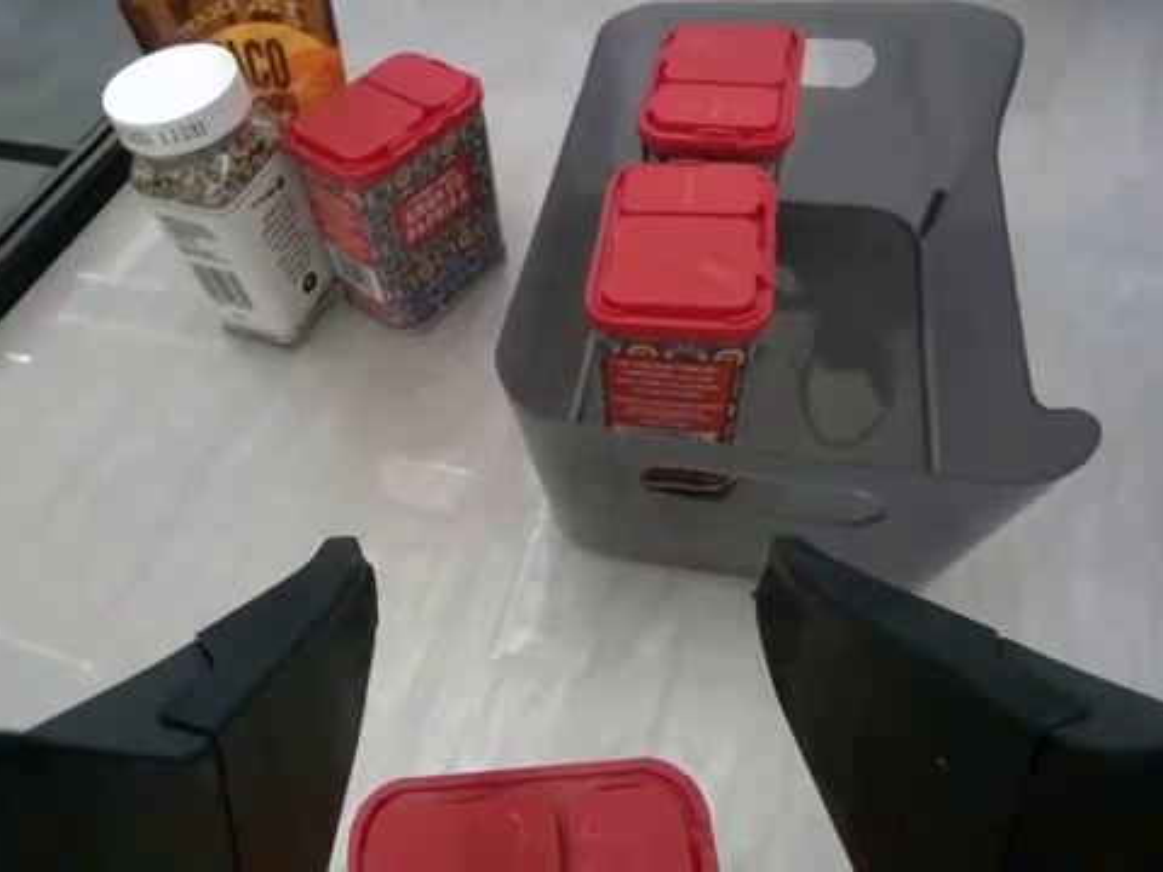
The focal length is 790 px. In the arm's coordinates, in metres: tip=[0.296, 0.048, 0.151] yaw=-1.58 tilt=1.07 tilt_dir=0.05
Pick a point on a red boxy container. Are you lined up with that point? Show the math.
Red boxy container: at (611, 815)
Going straight down, the gripper lands at: (588, 861)
Error right in the image ≈ 0.005 m
Error up in the image ≈ -0.016 m, after correcting for the viewing angle (in raw pixels, the point is above the landing spot)
Image right, in the arm's axes = (cos(yaw), sin(yaw)) = (cos(-1.58), sin(-1.58)) = (-0.009, -1.000)
Image up, in the arm's axes = (-sin(yaw), cos(yaw)) = (1.000, -0.009)
Move = error right × image right + error up × image up = 0.005 × (-0.009, -1.000) + (-0.016) × (1.000, -0.009) = (-0.016, -0.005) m
Goal = tip + move = (0.296, 0.048) + (-0.016, -0.005) = (0.280, 0.043) m
Length of the move = √((-0.016)² + (-0.005)²) = 0.017 m
Lined up (within 0.02 m)? 0.017 < 0.02, so yes
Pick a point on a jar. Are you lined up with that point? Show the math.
Jar: at (219, 185)
Going straight down, the gripper lands at: (588, 861)
Error right in the image ≈ -0.117 m
Error up in the image ≈ 0.205 m
Image right, in the arm's axes = (cos(yaw), sin(yaw)) = (cos(-1.58), sin(-1.58)) = (-0.009, -1.000)
Image up, in the arm's axes = (-sin(yaw), cos(yaw)) = (1.000, -0.009)
Move = error right × image right + error up × image up = -0.117 × (-0.009, -1.000) + 0.205 × (1.000, -0.009) = (0.206, 0.115) m
Goal = tip + move = (0.296, 0.048) + (0.206, 0.115) = (0.502, 0.163) m
Length of the move = √(0.206² + 0.115²) = 0.236 m
Lined up (within 0.02 m)? 0.236 ≥ 0.02, so no
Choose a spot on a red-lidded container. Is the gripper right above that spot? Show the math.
Red-lidded container: at (391, 146)
Going straight down, the gripper lands at: (588, 861)
Error right in the image ≈ -0.053 m
Error up in the image ≈ 0.218 m
Image right, in the arm's axes = (cos(yaw), sin(yaw)) = (cos(-1.58), sin(-1.58)) = (-0.009, -1.000)
Image up, in the arm's axes = (-sin(yaw), cos(yaw)) = (1.000, -0.009)
Move = error right × image right + error up × image up = -0.053 × (-0.009, -1.000) + 0.218 × (1.000, -0.009) = (0.218, 0.051) m
Goal = tip + move = (0.296, 0.048) + (0.218, 0.051) = (0.514, 0.099) m
Length of the move = √(0.218² + 0.051²) = 0.224 m
Lined up (within 0.02 m)? 0.224 ≥ 0.02, so no
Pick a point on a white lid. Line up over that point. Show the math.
White lid: at (180, 95)
Going straight down, the gripper lands at: (588, 861)
Error right in the image ≈ -0.122 m
Error up in the image ≈ 0.214 m
Image right, in the arm's axes = (cos(yaw), sin(yaw)) = (cos(-1.58), sin(-1.58)) = (-0.009, -1.000)
Image up, in the arm's axes = (-sin(yaw), cos(yaw)) = (1.000, -0.009)
Move = error right × image right + error up × image up = -0.122 × (-0.009, -1.000) + 0.214 × (1.000, -0.009) = (0.215, 0.120) m
Goal = tip + move = (0.296, 0.048) + (0.215, 0.120) = (0.511, 0.168) m
Length of the move = √(0.215² + 0.120²) = 0.246 m
Lined up before moving (within 0.02 m)? 0.246 ≥ 0.02, so no
